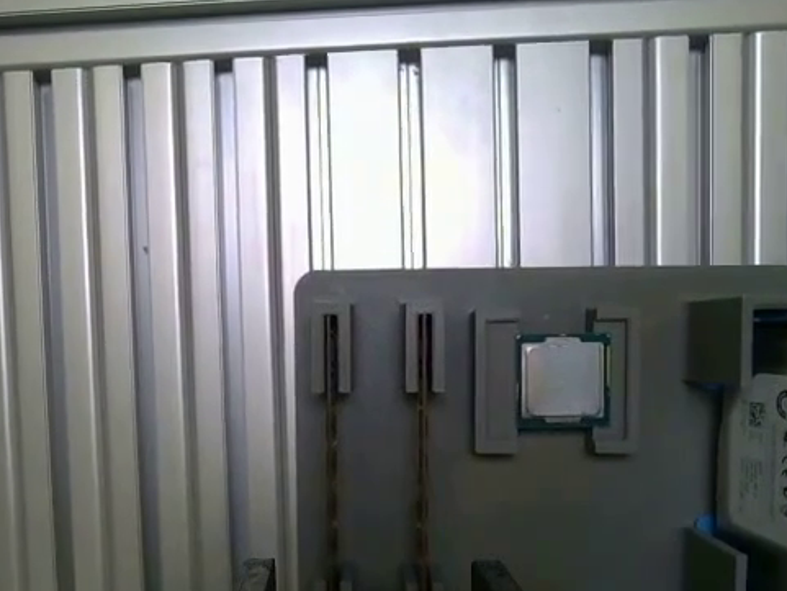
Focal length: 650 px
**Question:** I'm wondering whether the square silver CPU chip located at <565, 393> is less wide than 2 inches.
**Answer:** yes

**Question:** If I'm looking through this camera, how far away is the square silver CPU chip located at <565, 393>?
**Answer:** The square silver CPU chip located at <565, 393> sits 10.0 inches from the camera.

